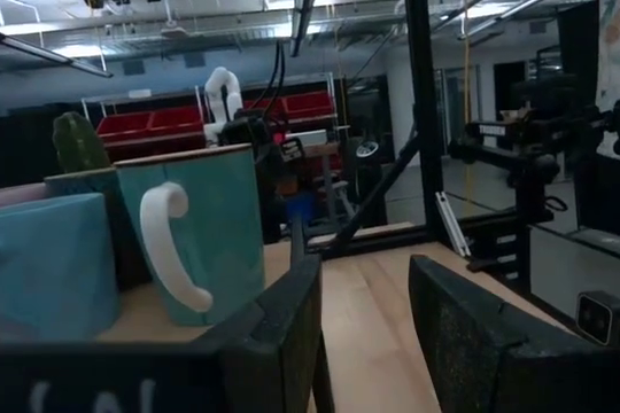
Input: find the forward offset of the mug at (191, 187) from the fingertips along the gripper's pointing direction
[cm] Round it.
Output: Around 13 cm forward.
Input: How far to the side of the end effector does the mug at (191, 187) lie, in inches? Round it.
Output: From here, 4 in to the left.
